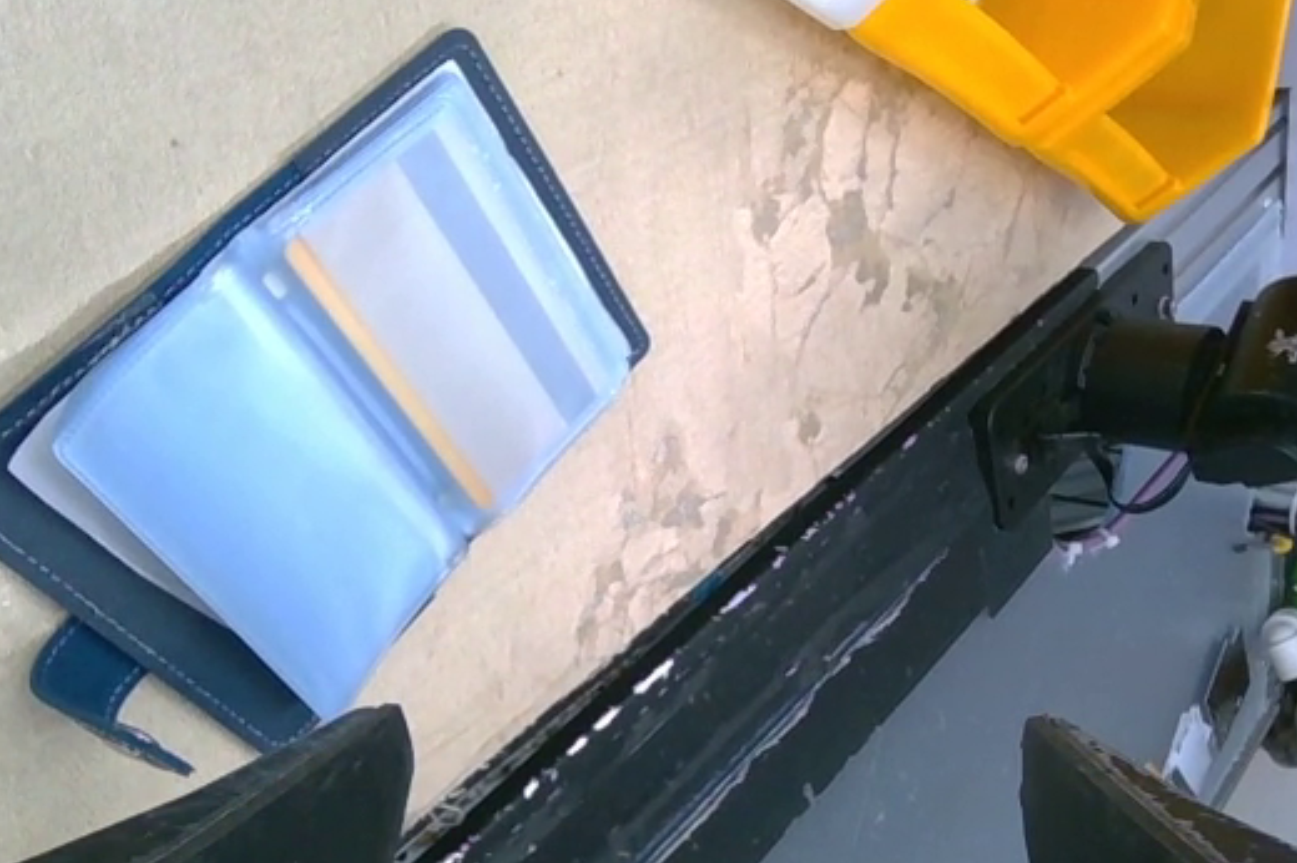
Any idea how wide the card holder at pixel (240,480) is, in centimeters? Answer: 9.6
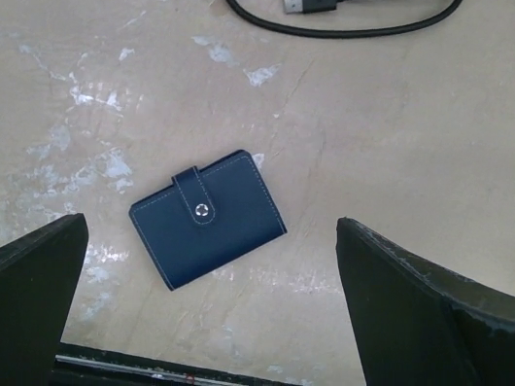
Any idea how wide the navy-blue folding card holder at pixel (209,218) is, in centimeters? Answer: 10.3
